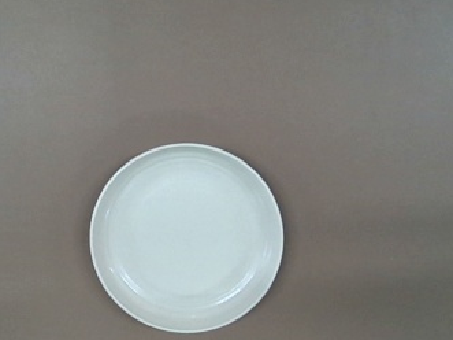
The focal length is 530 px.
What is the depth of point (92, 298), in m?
0.579
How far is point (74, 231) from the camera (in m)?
0.570
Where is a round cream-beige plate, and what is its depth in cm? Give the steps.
Pixel: (188, 237)
Opposite edges: (89, 239), (283, 239)
Size in the image = 283 - 89 = 194 px
Physical size ≈ 19.9 cm
Distance from the camera = focal length × physical size / size in the image = 530 × 19.9 / 194 = 54.4 cm
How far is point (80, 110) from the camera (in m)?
0.552
